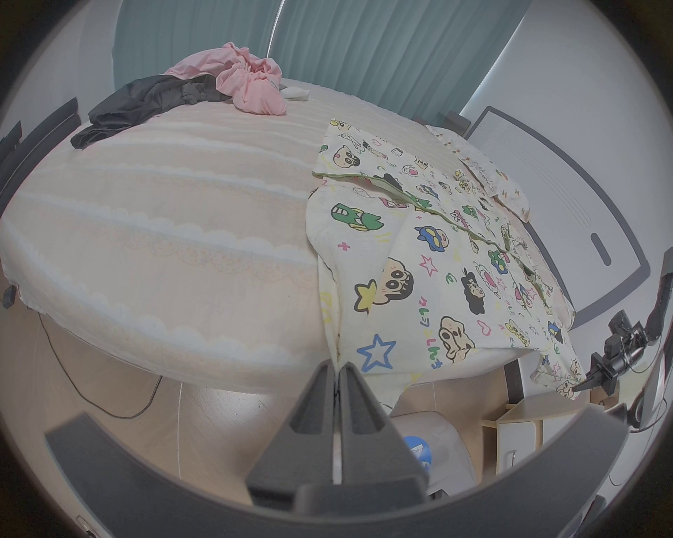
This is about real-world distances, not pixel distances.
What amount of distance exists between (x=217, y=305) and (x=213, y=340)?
0.023m

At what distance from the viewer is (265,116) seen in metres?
0.291

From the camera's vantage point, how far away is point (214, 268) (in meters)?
0.113

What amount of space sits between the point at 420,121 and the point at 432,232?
1838 mm

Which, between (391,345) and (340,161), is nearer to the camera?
(391,345)

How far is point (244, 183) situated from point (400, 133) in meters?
0.660

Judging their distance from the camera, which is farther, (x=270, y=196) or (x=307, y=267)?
(x=270, y=196)

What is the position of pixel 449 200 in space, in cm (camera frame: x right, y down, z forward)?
(22.6, -13.6, 31.2)

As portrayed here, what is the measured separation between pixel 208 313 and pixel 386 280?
0.419 ft

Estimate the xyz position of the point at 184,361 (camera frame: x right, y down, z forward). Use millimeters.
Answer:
(-106, 65, 96)

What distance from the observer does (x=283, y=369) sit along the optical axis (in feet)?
0.363

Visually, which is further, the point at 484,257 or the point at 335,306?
the point at 484,257

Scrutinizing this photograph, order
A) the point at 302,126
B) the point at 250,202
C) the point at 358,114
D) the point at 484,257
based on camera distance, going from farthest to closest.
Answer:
1. the point at 358,114
2. the point at 302,126
3. the point at 484,257
4. the point at 250,202

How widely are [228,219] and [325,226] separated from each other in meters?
0.082

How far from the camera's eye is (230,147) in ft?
0.638

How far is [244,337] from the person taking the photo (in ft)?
0.341

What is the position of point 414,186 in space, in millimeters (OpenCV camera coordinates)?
(141, -147, 291)

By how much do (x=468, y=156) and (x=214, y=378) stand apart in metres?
1.111

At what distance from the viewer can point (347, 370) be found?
7.8 centimetres

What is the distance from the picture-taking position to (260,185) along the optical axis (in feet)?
0.553

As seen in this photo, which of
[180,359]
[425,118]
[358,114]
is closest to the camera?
[180,359]

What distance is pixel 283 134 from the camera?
25.4 centimetres

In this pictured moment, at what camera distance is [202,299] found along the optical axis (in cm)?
10.2
